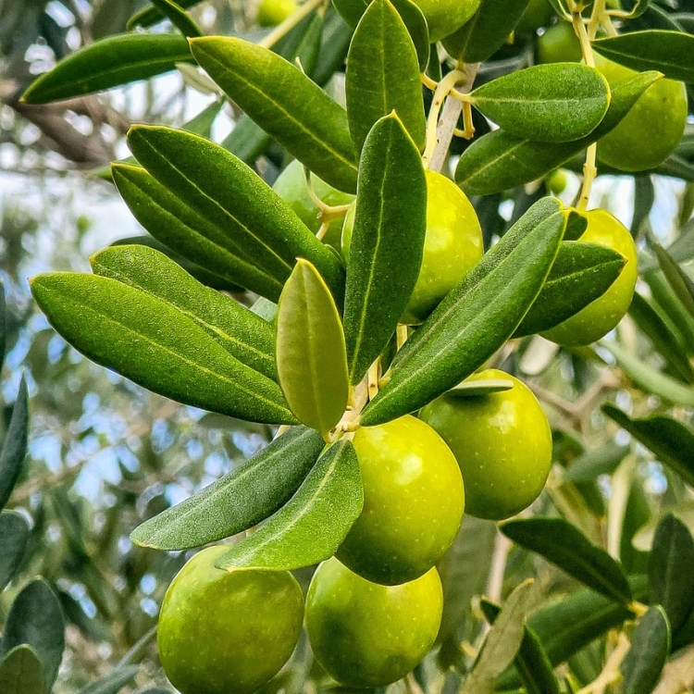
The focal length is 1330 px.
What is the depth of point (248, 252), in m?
0.216
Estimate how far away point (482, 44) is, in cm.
24.8
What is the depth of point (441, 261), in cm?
21.6
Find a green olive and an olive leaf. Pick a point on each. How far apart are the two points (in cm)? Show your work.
Green olive: pixel (402, 501), depth ≈ 20.0 cm
Olive leaf: pixel (383, 242), depth ≈ 20.0 cm
Difference in the image plane ≈ 3.9 cm
Depth difference = 20.0 − 20.0 = 0.0 cm
Total distance = √(difference in the image plane² + depth difference²) = √(3.9² + 0.0²) = 3.9 cm
